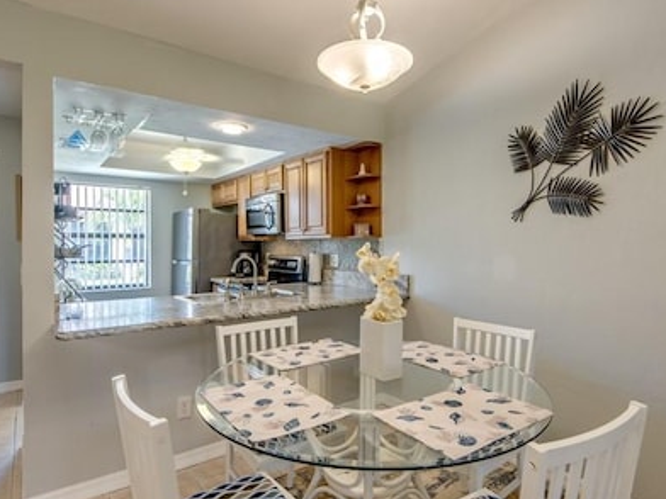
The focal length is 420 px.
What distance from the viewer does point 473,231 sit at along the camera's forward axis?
9.33 ft

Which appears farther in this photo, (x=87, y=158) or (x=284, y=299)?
(x=87, y=158)

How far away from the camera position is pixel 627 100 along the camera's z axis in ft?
6.85

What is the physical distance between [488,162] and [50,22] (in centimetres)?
255

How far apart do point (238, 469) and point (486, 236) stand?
2096 millimetres

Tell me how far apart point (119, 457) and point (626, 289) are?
2.86m

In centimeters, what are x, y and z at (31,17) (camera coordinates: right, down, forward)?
(-145, -112, 209)

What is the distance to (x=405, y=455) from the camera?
122cm

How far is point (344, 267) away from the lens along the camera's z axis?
4.12 meters

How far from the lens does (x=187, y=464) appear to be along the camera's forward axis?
8.36ft

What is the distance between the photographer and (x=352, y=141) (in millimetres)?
3481

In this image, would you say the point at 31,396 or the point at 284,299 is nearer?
the point at 31,396

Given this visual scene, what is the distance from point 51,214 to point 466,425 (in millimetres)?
2102

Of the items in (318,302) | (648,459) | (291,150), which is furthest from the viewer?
(291,150)

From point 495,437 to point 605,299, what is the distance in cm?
135

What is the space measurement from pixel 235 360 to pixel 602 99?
2323 millimetres

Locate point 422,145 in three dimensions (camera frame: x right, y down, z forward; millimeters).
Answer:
(690, -798, 3206)

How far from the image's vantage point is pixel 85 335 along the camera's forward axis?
6.90 feet

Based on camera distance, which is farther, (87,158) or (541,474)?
(87,158)

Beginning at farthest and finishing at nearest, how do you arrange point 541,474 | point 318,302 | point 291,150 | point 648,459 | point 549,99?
point 291,150
point 318,302
point 549,99
point 648,459
point 541,474

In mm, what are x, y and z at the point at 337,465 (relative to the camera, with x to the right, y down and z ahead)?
(14, 600, 1156)

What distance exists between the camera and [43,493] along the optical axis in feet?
7.01

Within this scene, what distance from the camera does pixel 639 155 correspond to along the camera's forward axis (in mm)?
2049
